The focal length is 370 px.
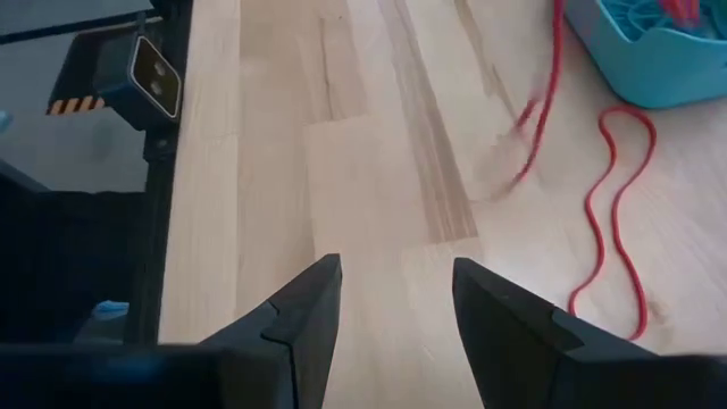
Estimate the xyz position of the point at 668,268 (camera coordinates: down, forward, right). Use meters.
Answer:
(0.032, 0.190, 0.159)

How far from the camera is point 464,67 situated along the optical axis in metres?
0.26

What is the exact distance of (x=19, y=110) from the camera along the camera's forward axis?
1.46 meters

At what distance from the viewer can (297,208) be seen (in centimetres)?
22.9

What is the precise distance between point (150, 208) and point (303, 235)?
0.11m

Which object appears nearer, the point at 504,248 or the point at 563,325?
the point at 563,325

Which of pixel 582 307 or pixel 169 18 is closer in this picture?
pixel 582 307

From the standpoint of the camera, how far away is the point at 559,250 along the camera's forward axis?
20.0 centimetres

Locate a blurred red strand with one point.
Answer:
[528,114]

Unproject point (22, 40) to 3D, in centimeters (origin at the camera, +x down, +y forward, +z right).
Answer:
(-76.7, 167.4, -156.3)

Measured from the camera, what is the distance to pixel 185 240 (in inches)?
8.95

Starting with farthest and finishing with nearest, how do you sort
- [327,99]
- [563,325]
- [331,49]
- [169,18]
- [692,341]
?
[169,18], [331,49], [327,99], [692,341], [563,325]

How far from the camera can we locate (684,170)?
21.3 cm

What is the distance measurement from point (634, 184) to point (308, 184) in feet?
0.64

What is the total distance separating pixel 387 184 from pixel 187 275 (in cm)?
13.1

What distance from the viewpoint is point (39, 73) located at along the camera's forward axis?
1555 mm

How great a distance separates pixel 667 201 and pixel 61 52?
7.074 feet

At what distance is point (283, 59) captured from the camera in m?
0.29
